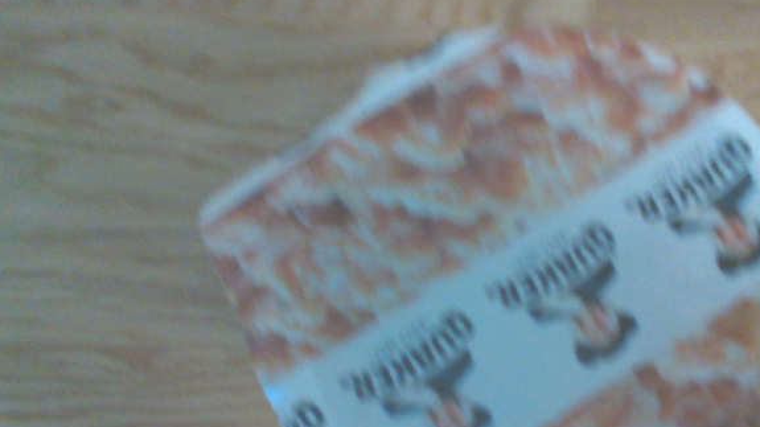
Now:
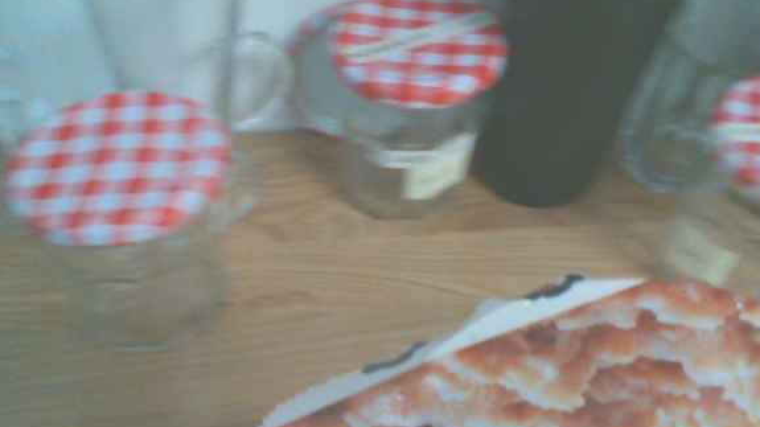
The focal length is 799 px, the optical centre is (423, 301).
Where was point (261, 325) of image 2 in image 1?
out of view
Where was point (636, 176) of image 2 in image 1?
out of view
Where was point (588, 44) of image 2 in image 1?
out of view
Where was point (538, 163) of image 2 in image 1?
out of view
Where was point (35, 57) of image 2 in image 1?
out of view
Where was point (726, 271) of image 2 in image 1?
out of view
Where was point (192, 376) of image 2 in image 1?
out of view
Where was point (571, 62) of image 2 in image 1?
out of view
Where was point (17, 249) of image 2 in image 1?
out of view
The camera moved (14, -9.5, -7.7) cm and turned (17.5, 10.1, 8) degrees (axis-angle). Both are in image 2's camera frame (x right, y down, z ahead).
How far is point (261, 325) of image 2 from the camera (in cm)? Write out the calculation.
Match in image 1: out of view, so can't triangulate
Estimated depth ~ 39.2 cm
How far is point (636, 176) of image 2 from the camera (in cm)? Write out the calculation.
Match in image 1: out of view, so can't triangulate
Estimated depth ~ 47.4 cm
